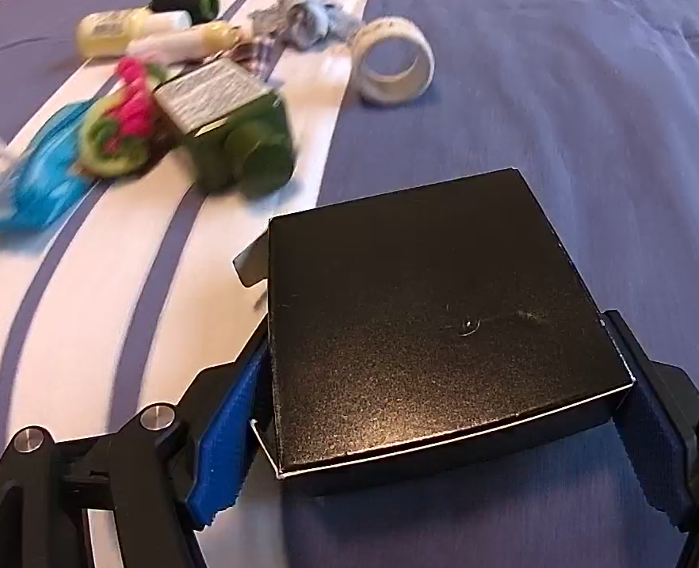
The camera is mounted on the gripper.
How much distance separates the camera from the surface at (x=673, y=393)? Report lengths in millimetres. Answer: roughly 75 millimetres
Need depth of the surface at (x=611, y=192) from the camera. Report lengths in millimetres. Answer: roughly 150 millimetres
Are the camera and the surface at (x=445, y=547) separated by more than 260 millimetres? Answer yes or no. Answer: no
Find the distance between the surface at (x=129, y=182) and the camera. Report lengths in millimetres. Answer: roughly 187 millimetres
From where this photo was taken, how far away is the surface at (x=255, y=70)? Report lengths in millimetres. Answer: roughly 207 millimetres
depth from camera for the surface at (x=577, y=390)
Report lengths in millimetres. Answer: roughly 85 millimetres
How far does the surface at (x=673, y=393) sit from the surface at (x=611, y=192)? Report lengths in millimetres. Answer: roughly 98 millimetres
